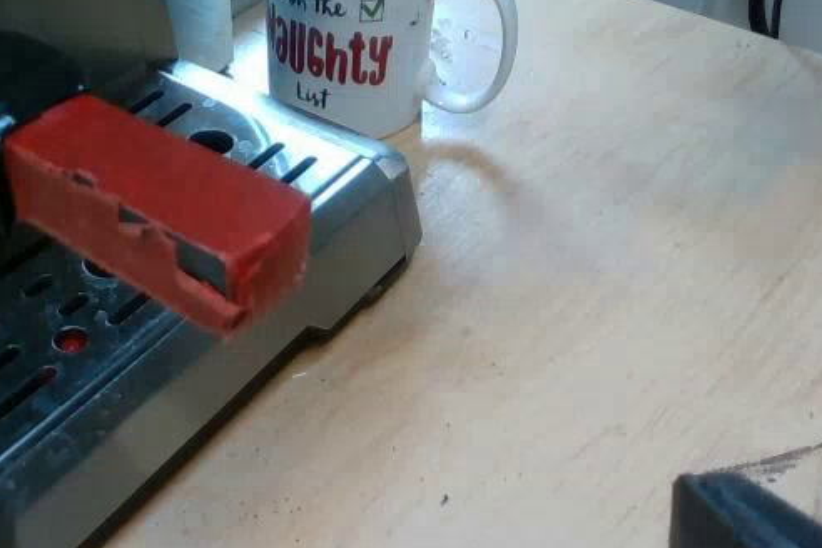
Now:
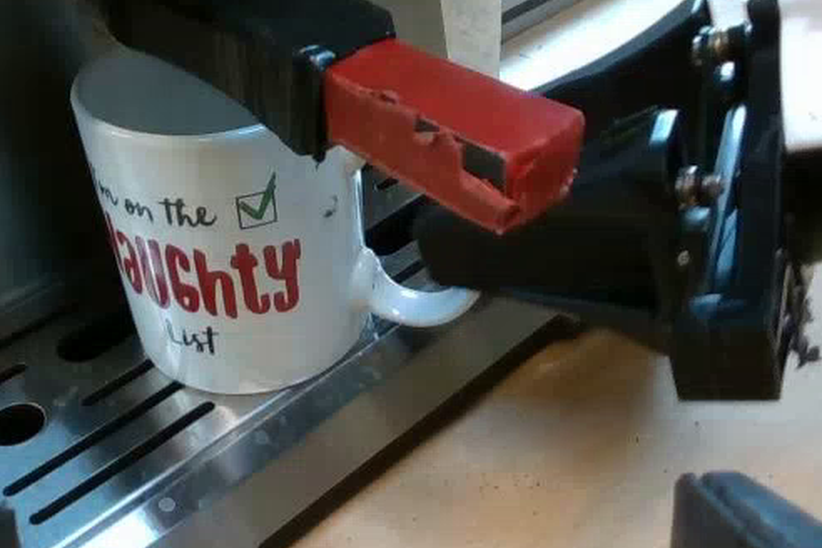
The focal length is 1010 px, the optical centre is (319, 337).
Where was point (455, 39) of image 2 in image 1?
[183, 19]
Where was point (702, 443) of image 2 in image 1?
[454, 447]
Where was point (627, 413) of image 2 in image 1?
[382, 420]
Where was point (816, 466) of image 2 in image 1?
[560, 460]
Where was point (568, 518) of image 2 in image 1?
[331, 542]
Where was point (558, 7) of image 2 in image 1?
out of view
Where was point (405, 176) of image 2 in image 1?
[112, 268]
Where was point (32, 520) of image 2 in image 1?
out of view
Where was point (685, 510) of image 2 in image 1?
on the gripper
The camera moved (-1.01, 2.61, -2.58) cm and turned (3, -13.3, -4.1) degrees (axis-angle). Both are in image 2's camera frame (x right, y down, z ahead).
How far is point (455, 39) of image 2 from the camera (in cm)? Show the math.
In image 1: (183, 19)
Lens distortion: small
Without the rotation = (183, 19) rotated by (-3, 13.3, 4.1) degrees = (440, 76)
Shift in y = 76 - 39 = 37 px
Pixels from centre = 76 - 337 = -261 px
Depth = (focal length × move down - pixels from centre × move ahead) / shift = (1010 × 2.61 - (-261) × (-2.58)) / 37 = (2636.1 - 673.38) / 37 = 1962.72 / 37 = 53.0 cm
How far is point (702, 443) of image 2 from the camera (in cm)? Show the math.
In image 1: (454, 447)
Lens distortion: small
Without the rotation = (454, 447) rotated by (-3, 13.3, 4.1) degrees = (696, 528)
Shift in y = 528 - 443 = 85 px
Pixels from centre = 528 - 337 = 191 px
Depth = (focal length × move down - pixels from centre × move ahead) / shift = (1010 × 2.61 - 191 × (-2.58)) / 85 = (2636.1 - (-492.78)) / 85 = 3128.88 / 85 = 36.8 cm
